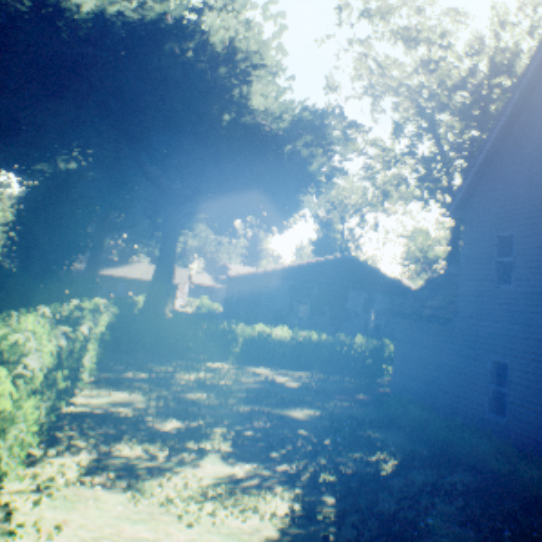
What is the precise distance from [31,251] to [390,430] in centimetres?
2044

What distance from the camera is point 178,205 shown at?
148ft

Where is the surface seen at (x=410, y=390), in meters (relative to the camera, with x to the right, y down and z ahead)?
(5.12, 4.13, 22.02)

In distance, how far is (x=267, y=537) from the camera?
31.1 feet

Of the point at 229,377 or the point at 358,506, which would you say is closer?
the point at 358,506

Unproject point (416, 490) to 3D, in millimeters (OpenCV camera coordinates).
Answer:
(2981, 4262, 12683)

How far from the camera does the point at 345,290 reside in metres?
38.0

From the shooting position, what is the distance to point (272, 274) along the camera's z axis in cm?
3722

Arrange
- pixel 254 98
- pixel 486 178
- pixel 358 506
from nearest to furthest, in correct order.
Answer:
pixel 358 506, pixel 486 178, pixel 254 98

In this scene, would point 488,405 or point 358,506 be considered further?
point 488,405

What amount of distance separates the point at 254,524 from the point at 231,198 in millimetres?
33721

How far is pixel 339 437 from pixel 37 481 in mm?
8273

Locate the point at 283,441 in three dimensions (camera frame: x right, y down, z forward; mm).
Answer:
(376, 3925, 15232)

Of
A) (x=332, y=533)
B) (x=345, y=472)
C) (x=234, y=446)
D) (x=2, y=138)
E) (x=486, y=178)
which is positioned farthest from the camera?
(x=2, y=138)

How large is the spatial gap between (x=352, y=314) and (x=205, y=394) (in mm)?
18873

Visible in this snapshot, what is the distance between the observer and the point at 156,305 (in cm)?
4544

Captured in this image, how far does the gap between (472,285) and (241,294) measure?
95.3 ft

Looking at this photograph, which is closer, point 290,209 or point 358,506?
point 358,506

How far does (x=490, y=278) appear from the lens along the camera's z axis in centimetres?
1725

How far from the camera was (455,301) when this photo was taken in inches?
792

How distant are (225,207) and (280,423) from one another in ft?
90.6

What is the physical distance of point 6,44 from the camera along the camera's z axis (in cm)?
3875

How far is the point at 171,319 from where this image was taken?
3082 centimetres
